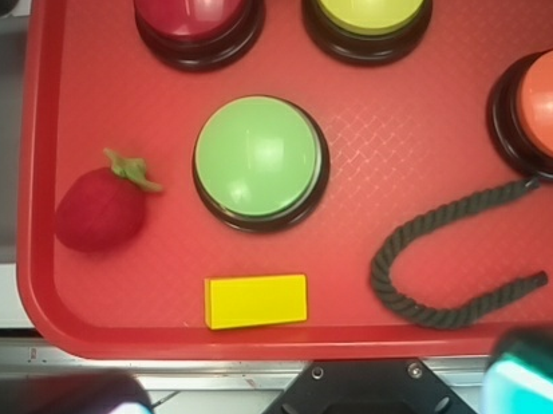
Exceeds 38 millimeters in width: the green button? Answer in JSON. -> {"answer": true}
Need depth of the green button from the camera. In millimetres, please. Answer in JSON. -> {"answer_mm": 255}
How far is the plush strawberry near (102, 207) away from the green button near (259, 158) in millimetres? Answer in JSON. -> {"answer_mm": 94}
